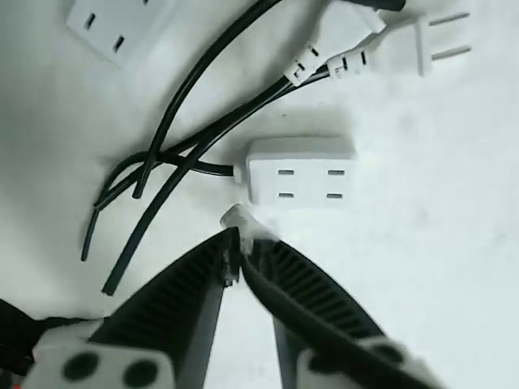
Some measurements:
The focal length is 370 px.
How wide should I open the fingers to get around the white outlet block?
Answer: I'd put it at 3.3 cm.
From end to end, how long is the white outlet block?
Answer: It's about 4.8 cm long.
